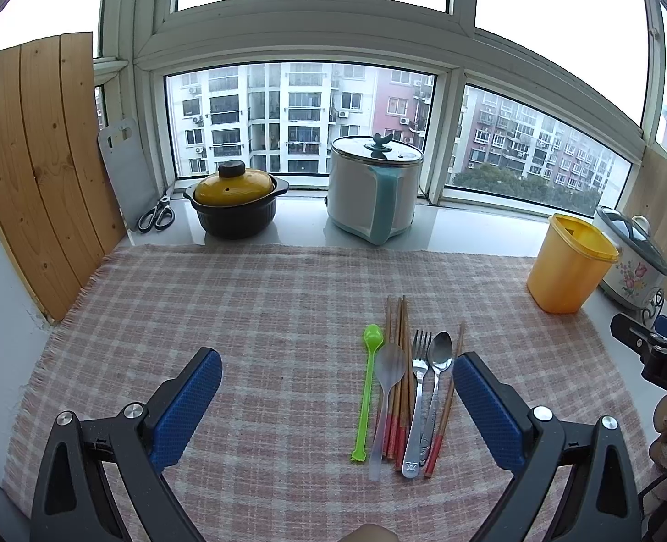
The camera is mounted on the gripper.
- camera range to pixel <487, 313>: 376 millimeters
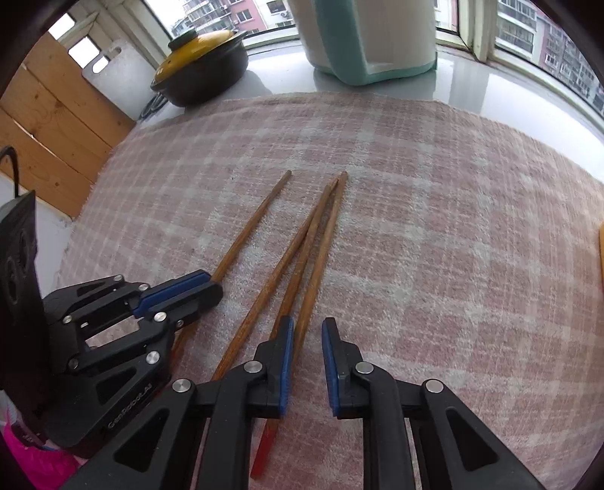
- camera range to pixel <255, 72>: 266 millimeters
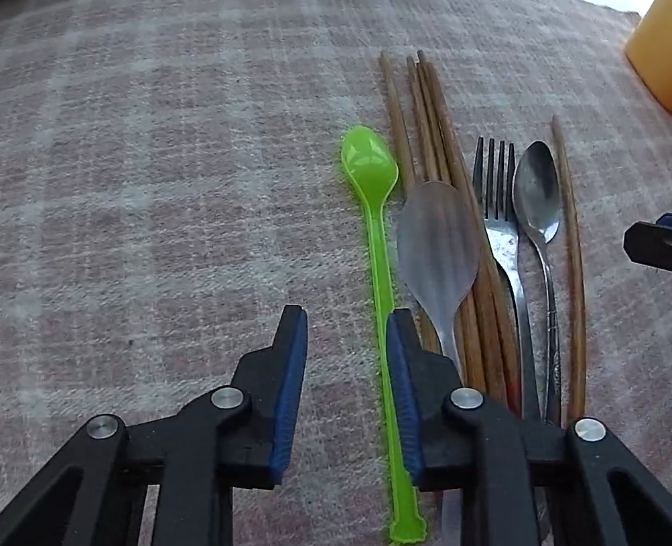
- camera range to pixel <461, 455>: 70 millimeters
